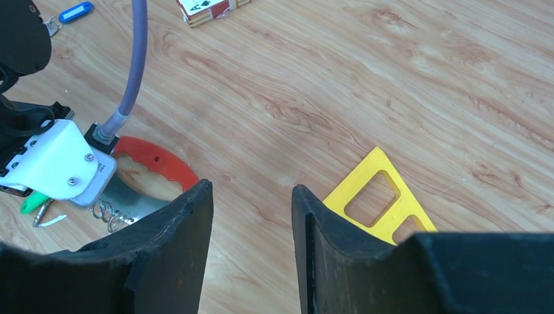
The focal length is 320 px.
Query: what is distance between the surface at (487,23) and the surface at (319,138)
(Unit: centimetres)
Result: ~27.6 centimetres
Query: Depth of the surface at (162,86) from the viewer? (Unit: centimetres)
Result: Close to 38.9 centimetres.
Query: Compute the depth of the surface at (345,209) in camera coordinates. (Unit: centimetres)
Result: The depth is 34.9 centimetres.
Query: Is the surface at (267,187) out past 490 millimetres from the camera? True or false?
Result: false
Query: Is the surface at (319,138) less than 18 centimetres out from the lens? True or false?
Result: false
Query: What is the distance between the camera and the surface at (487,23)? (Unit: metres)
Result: Roughly 0.417 metres.
